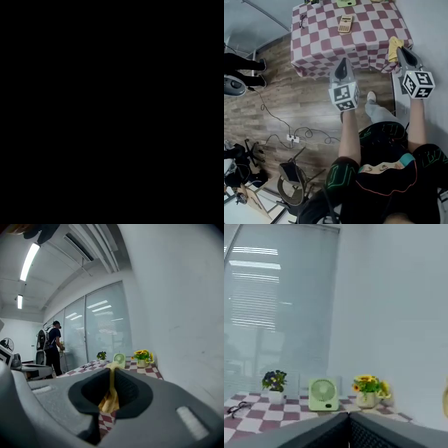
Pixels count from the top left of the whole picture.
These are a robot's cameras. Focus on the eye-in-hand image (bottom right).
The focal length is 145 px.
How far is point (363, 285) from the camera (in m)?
1.306
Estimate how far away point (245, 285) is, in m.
1.058
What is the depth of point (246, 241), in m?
1.070
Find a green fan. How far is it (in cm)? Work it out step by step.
Pixel: (321, 392)
Endpoints: (308, 395), (338, 395)
Apparent size = 338 - 308 = 30 px
Physical size ~ 13.3 cm
Depth = focal length * physical size / apparent size = 145 * 13.3 / 30 = 64.3 cm
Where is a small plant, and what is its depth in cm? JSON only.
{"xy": [274, 385], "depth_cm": 58.1}
